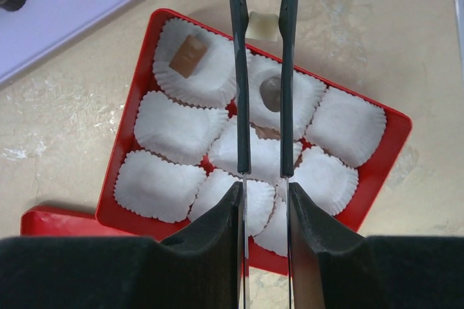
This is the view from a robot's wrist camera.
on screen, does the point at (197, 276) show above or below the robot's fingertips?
below
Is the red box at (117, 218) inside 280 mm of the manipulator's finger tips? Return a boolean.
true
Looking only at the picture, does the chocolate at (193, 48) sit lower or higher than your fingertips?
higher
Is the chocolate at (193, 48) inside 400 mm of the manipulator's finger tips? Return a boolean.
true
